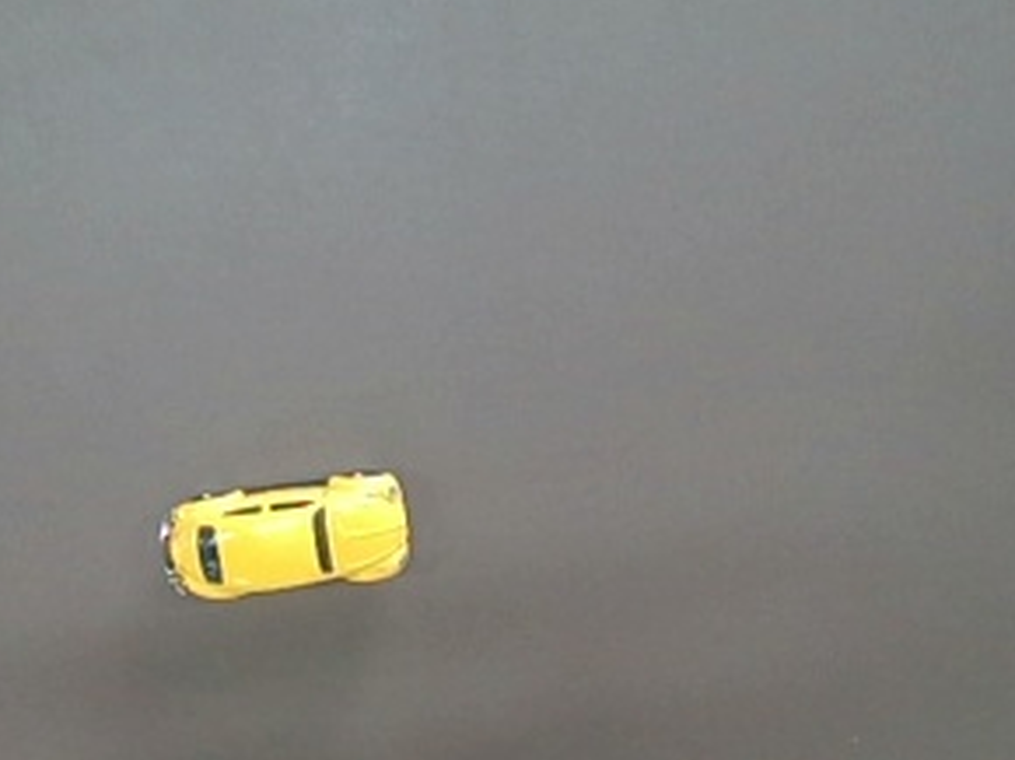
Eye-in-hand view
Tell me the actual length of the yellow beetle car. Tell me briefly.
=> close to 11.0 centimeters
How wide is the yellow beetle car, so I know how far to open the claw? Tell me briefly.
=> Close to 4.3 centimeters.
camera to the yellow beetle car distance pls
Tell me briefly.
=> That's 58.9 centimeters.
